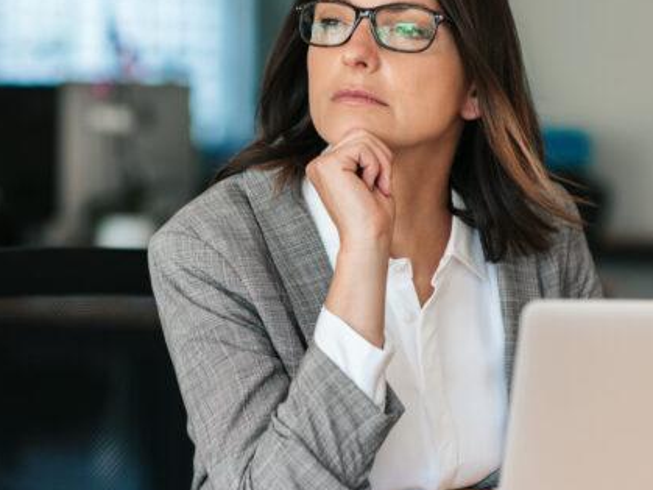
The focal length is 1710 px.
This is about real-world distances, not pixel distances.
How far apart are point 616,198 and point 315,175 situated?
15.9 feet

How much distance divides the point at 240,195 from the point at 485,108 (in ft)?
0.81

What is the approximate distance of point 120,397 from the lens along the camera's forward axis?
5.43 feet

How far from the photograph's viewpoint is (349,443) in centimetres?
135

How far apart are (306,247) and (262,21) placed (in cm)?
889

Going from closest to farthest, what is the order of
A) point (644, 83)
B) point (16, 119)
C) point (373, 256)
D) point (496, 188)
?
point (373, 256) < point (496, 188) < point (16, 119) < point (644, 83)

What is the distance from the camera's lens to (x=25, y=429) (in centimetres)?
161

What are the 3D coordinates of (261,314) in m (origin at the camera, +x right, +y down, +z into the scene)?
(-0.06, 0.06, 1.49)

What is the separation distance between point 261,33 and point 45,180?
6.21 m

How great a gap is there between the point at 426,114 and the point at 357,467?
1.24ft

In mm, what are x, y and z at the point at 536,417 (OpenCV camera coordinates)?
(118, 96, 968)

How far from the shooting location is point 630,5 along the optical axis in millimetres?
6148

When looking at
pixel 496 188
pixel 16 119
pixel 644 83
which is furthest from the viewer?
pixel 644 83

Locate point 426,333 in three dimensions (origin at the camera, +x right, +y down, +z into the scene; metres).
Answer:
(0.09, 0.08, 1.57)

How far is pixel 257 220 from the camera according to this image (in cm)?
158

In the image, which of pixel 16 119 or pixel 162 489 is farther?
pixel 16 119

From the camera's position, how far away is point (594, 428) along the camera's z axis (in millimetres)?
974

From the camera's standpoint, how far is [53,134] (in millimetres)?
4236

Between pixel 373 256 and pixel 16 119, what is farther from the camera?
pixel 16 119

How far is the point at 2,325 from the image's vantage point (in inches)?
63.5

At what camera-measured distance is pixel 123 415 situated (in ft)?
5.41

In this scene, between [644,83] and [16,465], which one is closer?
[16,465]

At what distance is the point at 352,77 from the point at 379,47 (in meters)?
0.04
